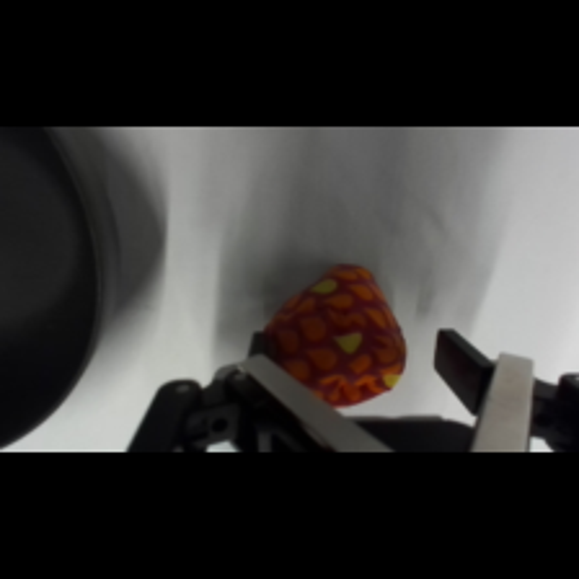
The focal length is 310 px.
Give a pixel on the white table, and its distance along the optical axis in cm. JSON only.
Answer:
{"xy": [389, 208], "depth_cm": 16.3}

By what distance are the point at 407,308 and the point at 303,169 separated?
0.10 meters

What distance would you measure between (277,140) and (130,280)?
10.4 cm

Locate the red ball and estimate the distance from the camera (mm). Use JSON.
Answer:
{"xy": [339, 334], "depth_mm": 126}

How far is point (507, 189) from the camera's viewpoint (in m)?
0.16

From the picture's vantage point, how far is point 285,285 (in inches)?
6.71

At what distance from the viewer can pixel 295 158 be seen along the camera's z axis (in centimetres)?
15.4

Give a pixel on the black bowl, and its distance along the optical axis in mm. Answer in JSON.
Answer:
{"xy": [58, 277], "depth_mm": 159}

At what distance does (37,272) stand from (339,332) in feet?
0.50

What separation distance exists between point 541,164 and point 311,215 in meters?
0.12

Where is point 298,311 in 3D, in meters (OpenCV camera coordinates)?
(0.003, 0.008, 0.134)

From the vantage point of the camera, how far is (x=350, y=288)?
0.14m

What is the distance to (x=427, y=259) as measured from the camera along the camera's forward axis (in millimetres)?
171

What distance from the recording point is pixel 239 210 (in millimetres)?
159

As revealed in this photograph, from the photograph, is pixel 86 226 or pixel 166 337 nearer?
pixel 86 226

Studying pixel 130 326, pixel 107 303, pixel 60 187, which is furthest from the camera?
pixel 130 326

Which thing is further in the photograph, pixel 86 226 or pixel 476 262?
pixel 476 262

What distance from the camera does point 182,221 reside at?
0.16m

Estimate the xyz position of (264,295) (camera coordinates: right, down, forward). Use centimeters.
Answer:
(-1.4, 0.1, 17.1)

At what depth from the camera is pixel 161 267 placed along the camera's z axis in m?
0.16
